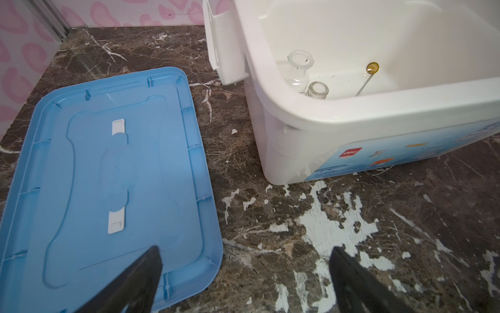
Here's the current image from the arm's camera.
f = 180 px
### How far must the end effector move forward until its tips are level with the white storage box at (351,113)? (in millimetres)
20 millimetres or so.

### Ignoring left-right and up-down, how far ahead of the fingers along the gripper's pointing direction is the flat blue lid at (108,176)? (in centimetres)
Approximately 14.8 centimetres.

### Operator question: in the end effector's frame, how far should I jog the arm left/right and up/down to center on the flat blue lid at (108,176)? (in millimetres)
It's 187 millimetres left and 46 millimetres down.

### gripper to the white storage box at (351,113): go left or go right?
That's right.

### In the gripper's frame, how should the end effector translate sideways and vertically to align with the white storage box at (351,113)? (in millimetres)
Shift 52 millimetres right and 67 millimetres up.

